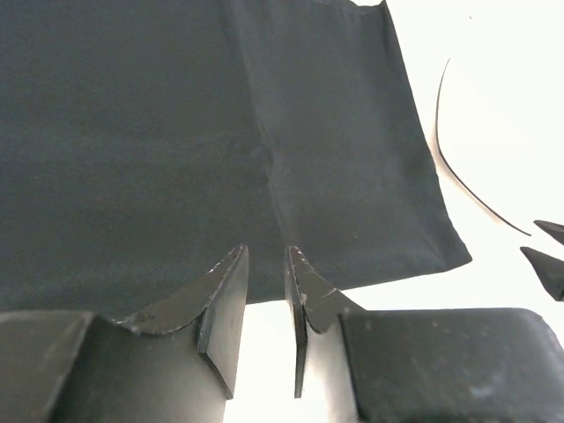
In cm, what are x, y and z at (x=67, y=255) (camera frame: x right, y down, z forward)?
(-13.1, 2.3, 20.6)

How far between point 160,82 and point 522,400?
298 millimetres

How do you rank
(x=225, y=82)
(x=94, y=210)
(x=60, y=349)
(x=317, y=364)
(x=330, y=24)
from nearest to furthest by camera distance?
(x=60, y=349), (x=317, y=364), (x=94, y=210), (x=225, y=82), (x=330, y=24)

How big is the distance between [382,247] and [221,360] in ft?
0.929

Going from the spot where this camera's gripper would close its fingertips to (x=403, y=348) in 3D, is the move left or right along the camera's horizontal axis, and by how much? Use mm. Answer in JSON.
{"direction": "right", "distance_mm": 17}

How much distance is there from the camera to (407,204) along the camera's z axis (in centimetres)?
38.9

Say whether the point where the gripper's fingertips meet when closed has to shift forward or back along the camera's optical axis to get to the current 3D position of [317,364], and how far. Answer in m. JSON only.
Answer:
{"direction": "back", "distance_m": 0.094}

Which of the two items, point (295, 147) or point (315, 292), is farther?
point (295, 147)

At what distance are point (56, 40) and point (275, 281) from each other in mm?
235

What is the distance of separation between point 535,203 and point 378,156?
0.370m

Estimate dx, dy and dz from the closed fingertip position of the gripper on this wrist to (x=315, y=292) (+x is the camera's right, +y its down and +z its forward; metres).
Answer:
(0.014, 0.004, -0.056)

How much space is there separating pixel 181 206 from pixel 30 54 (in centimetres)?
14.1

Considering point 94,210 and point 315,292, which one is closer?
point 315,292

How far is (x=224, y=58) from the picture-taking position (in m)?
0.314

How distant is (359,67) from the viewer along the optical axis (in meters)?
0.414

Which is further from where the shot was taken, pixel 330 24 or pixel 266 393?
pixel 330 24

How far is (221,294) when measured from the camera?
91 mm

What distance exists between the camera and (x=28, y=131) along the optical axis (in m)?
0.215

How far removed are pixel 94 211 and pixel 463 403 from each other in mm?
237

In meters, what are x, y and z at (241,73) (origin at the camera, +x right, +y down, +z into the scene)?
(-0.040, -0.133, 0.319)

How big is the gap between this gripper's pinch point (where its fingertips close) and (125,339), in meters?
0.109

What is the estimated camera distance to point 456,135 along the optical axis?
498 mm

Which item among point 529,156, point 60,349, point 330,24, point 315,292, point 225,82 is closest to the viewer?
point 60,349

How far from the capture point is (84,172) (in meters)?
0.225

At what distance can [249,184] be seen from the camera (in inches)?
11.34

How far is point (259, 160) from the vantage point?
0.985 ft

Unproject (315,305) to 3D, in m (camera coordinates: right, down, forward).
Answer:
(0.008, 0.022, 0.084)
